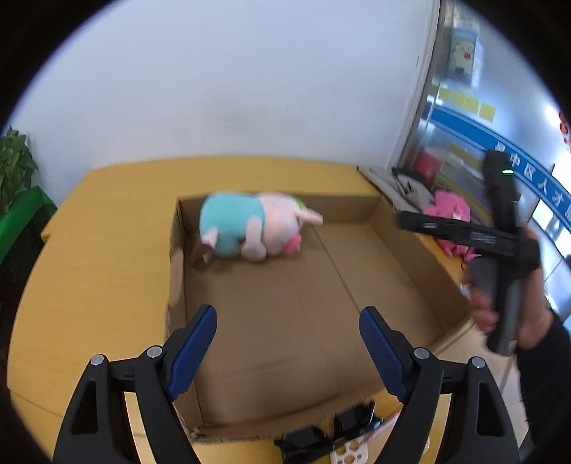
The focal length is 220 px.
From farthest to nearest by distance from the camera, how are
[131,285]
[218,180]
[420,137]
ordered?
[420,137] > [218,180] > [131,285]

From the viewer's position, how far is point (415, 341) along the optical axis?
292mm

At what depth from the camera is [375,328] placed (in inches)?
3.63

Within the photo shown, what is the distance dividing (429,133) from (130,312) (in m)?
1.23

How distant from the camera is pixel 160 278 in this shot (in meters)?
0.31

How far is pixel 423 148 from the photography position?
84.2cm

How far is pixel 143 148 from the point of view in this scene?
0.61m

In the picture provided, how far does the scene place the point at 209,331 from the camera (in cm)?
10.4

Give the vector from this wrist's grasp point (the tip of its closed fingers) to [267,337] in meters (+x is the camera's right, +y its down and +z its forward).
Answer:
(-0.025, 0.083, 0.137)

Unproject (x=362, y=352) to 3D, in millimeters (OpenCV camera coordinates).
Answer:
(107, 149, 272)

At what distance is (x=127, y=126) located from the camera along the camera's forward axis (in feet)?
1.74

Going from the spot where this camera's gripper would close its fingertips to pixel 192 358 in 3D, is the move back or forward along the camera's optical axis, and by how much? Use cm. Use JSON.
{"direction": "back", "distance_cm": 5.0}

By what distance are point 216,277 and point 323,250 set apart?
0.676ft

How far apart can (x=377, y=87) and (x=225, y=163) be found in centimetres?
67.9

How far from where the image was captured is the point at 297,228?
0.33 meters

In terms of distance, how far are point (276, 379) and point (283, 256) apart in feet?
0.70

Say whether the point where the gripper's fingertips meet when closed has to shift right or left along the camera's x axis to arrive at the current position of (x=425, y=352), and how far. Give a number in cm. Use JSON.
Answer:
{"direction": "right", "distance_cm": 5.8}

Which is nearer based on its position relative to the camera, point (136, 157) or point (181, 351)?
point (181, 351)

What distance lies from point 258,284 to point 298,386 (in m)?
0.16

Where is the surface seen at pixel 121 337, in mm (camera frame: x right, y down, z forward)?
(-226, 124, 218)

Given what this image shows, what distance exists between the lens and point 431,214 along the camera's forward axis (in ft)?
1.82

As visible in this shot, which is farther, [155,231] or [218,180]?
[218,180]

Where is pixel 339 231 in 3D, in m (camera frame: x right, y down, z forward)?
(0.117, -0.035, 0.474)

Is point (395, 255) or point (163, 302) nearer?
point (163, 302)

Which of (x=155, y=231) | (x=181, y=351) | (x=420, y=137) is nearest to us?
(x=181, y=351)

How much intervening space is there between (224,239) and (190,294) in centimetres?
9.4

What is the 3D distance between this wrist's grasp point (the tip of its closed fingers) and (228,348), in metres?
0.16
